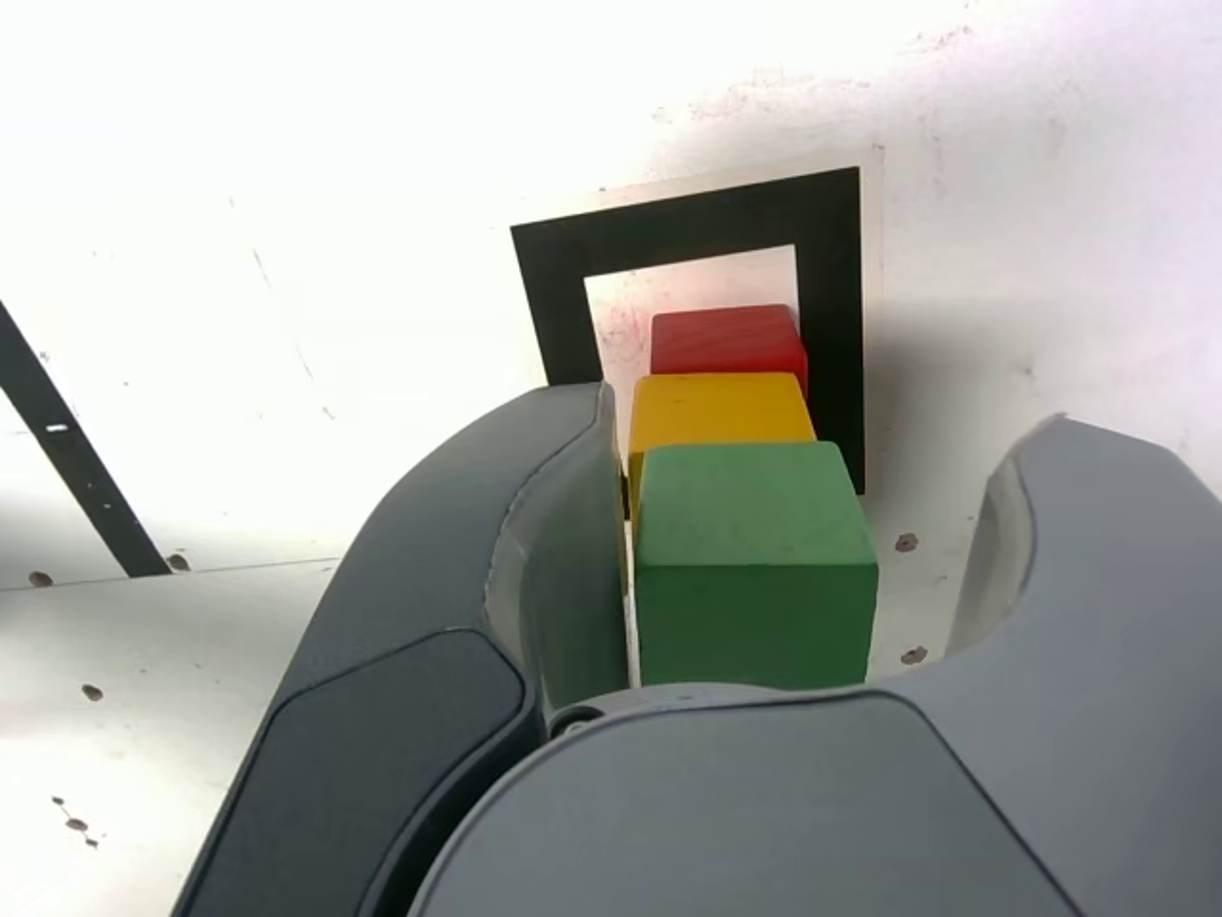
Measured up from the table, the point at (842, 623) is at 125 mm.
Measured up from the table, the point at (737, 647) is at 125 mm.
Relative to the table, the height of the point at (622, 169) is 0 mm.
